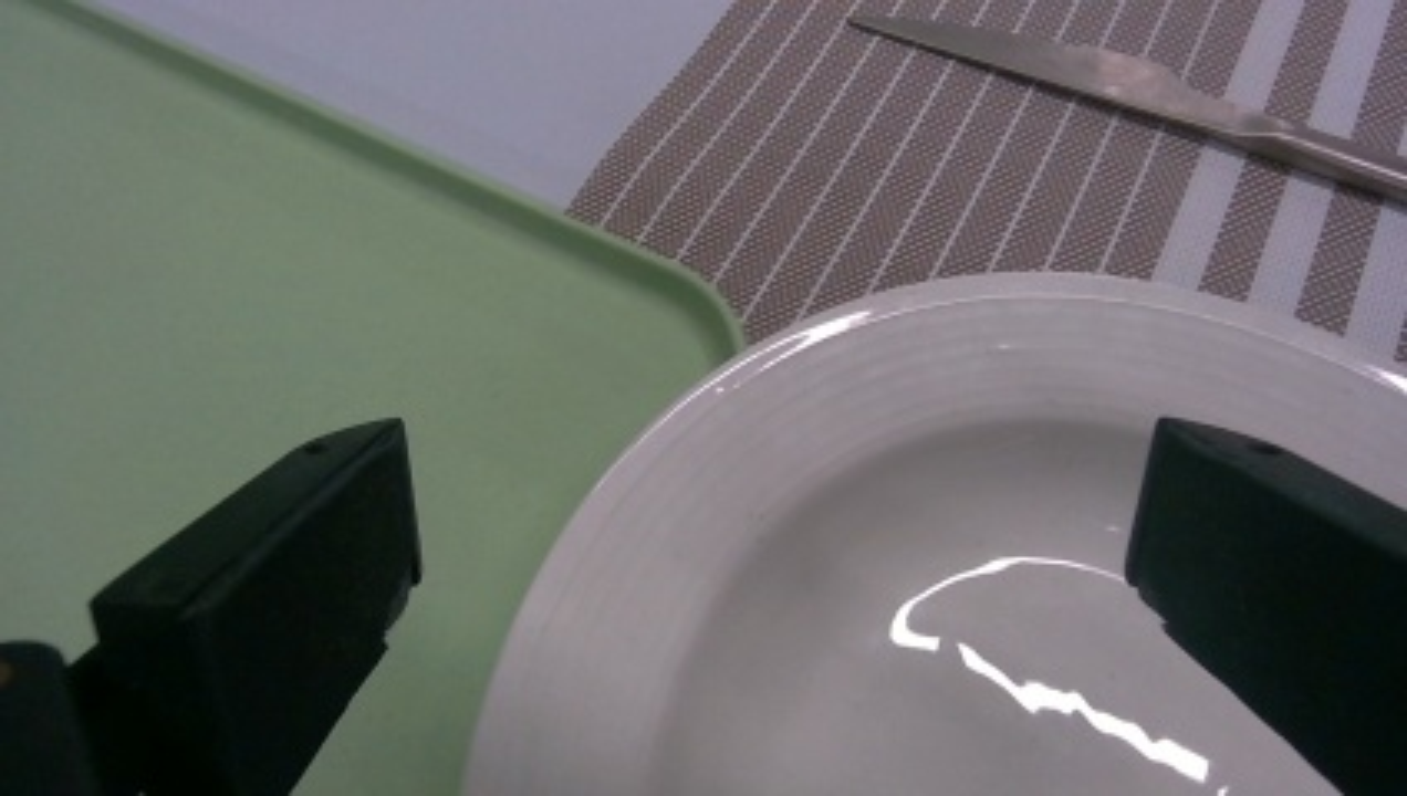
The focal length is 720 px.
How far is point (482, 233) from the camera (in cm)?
20.8
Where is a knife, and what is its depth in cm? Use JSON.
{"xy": [1106, 74], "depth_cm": 21.4}
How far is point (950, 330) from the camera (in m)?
0.149
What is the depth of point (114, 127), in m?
0.237
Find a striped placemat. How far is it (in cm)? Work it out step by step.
Position in the image: (837, 167)
Edges: (589, 180), (1322, 180)
Apparent span = 1322 − 589 = 733 px
Physical span ≈ 20.4 cm
Distance from the camera = focal length × physical span ÷ apparent span = 720 × 20.4 ÷ 733 = 20.0 cm
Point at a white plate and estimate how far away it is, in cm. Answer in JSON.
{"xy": [834, 615], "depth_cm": 14.9}
